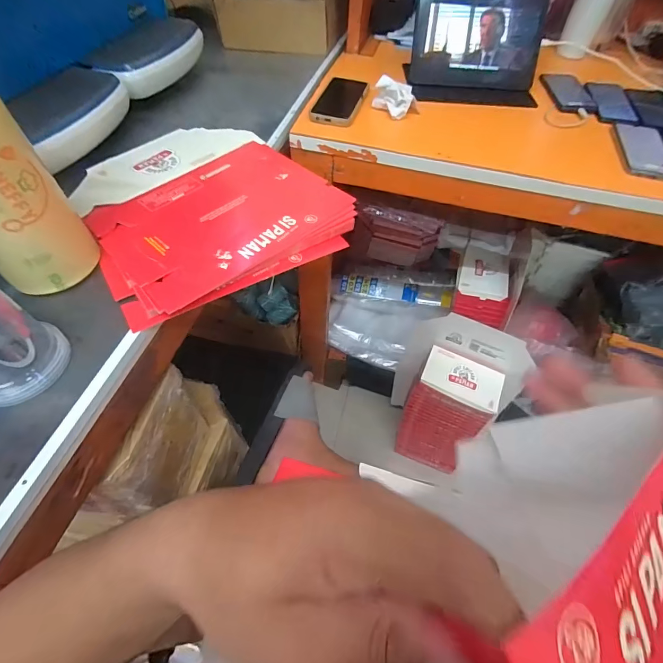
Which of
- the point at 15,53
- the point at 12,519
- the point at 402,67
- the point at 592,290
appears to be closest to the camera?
the point at 12,519

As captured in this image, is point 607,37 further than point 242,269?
Yes

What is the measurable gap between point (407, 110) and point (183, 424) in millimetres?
653

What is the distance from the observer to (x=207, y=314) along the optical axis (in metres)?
1.02

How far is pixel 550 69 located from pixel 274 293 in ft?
2.72

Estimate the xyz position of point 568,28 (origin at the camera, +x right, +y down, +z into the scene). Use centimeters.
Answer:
(55.6, -71.2, 89.7)

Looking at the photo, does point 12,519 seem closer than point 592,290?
Yes

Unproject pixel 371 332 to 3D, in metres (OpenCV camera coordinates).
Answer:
(0.124, 0.004, 1.200)

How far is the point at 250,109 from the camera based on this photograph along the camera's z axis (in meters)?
0.71

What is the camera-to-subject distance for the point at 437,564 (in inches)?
4.19

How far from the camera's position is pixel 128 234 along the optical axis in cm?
47.5

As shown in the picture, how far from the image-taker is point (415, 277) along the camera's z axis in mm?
1227

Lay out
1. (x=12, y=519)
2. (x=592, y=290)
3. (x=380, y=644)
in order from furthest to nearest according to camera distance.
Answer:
(x=592, y=290)
(x=12, y=519)
(x=380, y=644)

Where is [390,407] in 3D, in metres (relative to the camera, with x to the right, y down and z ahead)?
(0.185, 0.238, 1.194)

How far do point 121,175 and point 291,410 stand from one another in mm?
448

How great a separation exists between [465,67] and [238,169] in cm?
55.0

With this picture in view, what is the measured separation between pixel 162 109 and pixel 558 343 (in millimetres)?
1056

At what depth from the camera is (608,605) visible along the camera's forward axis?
0.373 feet

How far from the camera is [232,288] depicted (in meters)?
0.45

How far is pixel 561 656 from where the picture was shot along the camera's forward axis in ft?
0.33

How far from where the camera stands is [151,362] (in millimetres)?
445

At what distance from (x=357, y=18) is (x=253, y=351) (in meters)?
0.83

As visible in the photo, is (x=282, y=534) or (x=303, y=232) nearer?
(x=282, y=534)
